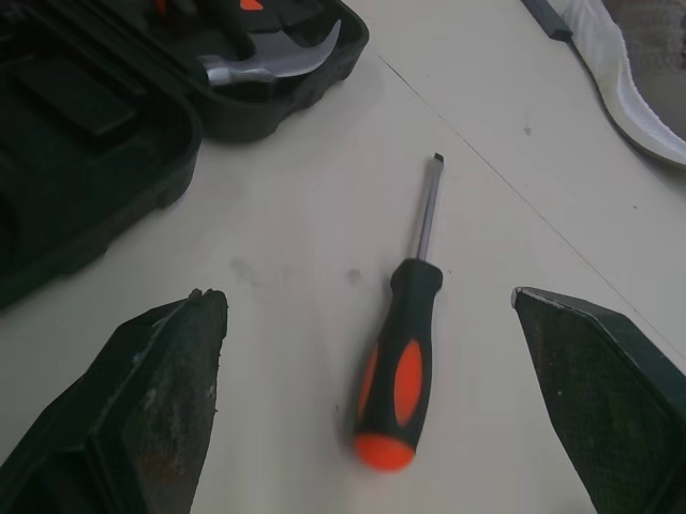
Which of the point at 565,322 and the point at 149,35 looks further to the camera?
the point at 149,35

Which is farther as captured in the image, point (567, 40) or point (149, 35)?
point (567, 40)

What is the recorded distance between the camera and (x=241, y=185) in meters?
0.210

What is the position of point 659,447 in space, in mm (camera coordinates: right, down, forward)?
(44, 27, 57)

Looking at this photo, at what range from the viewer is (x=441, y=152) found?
0.287 metres

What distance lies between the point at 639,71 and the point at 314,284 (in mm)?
398

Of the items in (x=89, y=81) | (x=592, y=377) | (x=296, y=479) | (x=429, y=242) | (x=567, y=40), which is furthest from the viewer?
(x=567, y=40)

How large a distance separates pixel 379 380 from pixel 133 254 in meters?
0.111

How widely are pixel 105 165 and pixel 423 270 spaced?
0.144 m

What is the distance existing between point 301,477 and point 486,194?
0.685 ft

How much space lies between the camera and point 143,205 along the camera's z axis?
0.170 metres

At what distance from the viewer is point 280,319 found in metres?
0.182

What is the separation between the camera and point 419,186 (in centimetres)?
25.9

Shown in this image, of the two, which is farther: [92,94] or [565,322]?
[92,94]

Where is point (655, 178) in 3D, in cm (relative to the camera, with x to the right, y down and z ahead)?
(29.4, -6.7, 39.0)

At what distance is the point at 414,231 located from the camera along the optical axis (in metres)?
0.237

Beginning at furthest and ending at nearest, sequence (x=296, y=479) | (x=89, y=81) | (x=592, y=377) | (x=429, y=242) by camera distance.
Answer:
(x=429, y=242)
(x=89, y=81)
(x=296, y=479)
(x=592, y=377)

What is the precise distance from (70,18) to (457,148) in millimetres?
232

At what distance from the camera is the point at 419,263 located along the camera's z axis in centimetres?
19.9

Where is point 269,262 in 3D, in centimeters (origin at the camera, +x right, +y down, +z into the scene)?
(-3.3, 0.5, 19.5)

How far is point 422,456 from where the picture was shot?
0.171 metres

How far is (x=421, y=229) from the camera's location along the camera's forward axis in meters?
0.239

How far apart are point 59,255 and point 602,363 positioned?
15.9 cm
